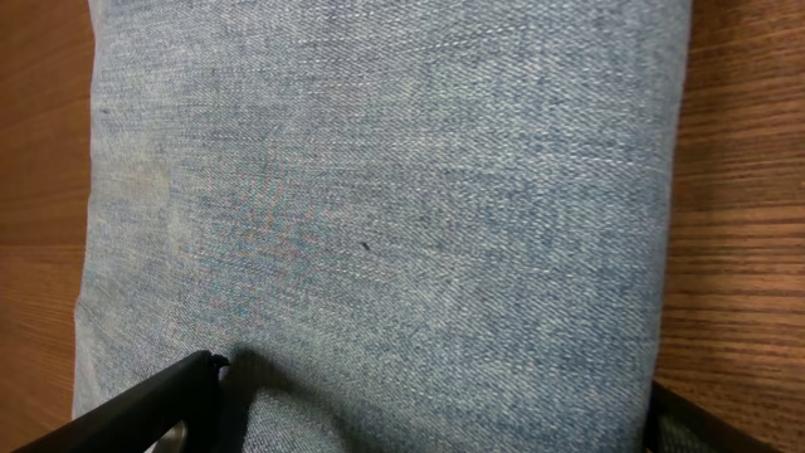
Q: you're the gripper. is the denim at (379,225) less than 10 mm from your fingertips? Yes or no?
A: No
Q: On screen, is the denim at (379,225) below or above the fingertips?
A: Above
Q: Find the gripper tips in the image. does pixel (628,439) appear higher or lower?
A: Lower
